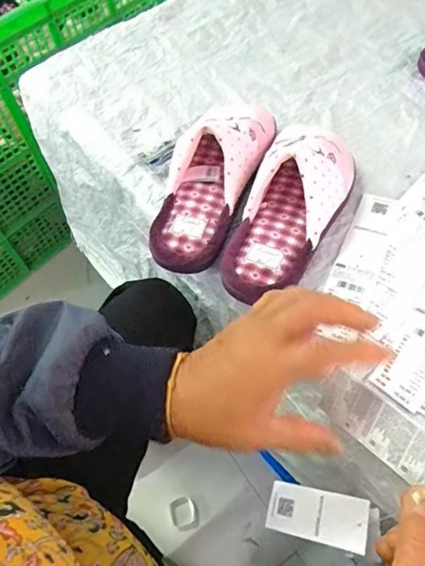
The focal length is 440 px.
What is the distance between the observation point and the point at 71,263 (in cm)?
104.9

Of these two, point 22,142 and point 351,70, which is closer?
point 351,70

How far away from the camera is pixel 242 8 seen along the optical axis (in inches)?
27.86

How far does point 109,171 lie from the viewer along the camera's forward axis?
0.54 m

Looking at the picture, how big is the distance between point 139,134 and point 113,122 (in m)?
0.04

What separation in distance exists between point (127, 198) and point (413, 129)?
36.9 centimetres

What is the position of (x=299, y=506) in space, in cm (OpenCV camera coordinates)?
(8.5, 21.7, 42.4)

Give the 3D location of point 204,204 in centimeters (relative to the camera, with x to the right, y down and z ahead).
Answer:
(-0.9, -8.3, 46.6)

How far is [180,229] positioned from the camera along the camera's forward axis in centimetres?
45.0

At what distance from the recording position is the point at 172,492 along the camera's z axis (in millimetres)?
821

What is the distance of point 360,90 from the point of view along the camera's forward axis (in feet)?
1.96

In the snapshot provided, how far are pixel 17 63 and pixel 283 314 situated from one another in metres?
0.76

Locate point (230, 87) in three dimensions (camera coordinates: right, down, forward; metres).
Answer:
(0.025, -0.274, 0.613)

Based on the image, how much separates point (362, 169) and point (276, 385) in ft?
1.10

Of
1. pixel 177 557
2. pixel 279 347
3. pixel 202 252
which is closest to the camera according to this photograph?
pixel 279 347

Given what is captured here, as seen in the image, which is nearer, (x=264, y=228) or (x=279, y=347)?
(x=279, y=347)

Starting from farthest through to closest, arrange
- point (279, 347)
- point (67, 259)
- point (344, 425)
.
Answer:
1. point (67, 259)
2. point (344, 425)
3. point (279, 347)

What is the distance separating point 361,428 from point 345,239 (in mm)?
220

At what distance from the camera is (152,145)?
0.55 m

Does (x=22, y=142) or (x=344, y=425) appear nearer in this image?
(x=344, y=425)

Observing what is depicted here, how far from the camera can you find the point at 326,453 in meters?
0.29

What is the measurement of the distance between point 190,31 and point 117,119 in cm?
22.7

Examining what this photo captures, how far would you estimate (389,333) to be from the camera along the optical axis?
0.40 m
